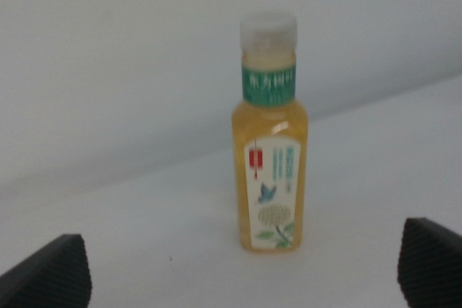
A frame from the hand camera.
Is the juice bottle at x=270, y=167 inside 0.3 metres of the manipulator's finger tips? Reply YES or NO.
YES
